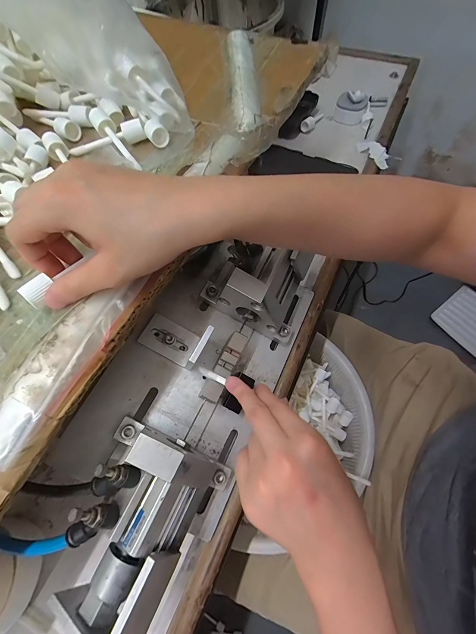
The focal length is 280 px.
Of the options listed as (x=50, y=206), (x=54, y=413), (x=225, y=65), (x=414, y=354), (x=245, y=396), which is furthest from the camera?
(x=414, y=354)

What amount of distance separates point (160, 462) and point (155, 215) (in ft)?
0.54

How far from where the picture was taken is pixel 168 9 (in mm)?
515

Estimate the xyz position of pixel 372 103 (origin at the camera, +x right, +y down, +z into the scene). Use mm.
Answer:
(260, -414, 537)

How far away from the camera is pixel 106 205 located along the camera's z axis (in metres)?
0.15

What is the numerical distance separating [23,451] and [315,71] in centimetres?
44.8

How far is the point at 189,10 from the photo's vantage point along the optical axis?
1.764 feet

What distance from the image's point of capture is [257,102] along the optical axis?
10.87 inches

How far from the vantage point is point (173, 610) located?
24.2cm

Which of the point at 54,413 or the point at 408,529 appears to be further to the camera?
the point at 408,529

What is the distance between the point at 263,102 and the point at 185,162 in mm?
108

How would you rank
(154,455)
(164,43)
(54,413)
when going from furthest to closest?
1. (164,43)
2. (154,455)
3. (54,413)

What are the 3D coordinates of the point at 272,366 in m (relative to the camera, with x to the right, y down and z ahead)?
(0.038, 0.055, 0.308)

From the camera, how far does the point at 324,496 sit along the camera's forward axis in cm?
17.3

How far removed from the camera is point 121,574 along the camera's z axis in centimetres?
19.2

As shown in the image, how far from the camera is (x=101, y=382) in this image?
260 millimetres

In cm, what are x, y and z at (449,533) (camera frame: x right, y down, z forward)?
(21.1, 21.6, 27.7)

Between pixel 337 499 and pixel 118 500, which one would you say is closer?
pixel 337 499

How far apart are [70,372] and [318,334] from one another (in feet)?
1.43

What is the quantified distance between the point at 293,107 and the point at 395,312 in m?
0.97

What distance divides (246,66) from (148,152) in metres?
0.14

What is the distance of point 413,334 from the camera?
1.11m

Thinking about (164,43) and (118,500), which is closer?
(118,500)
